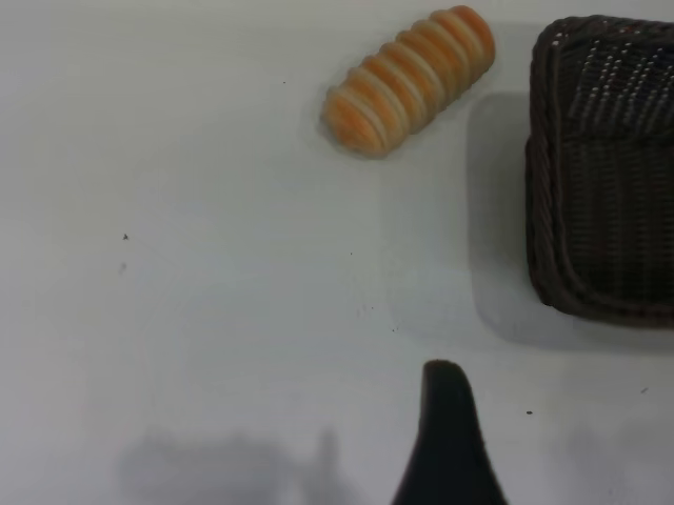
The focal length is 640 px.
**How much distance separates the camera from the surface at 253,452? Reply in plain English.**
In camera coordinates, the surface at 253,452 has a depth of 40.5 cm.

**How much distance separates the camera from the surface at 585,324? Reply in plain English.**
In camera coordinates, the surface at 585,324 has a depth of 46.1 cm.

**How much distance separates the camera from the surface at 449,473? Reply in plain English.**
In camera coordinates, the surface at 449,473 has a depth of 8.8 cm.

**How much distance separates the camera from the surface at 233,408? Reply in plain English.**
In camera coordinates, the surface at 233,408 has a depth of 41.1 cm.

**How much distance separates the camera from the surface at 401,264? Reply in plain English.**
In camera coordinates, the surface at 401,264 has a depth of 45.5 cm.

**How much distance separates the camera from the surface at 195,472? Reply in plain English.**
In camera coordinates, the surface at 195,472 has a depth of 39.8 cm.

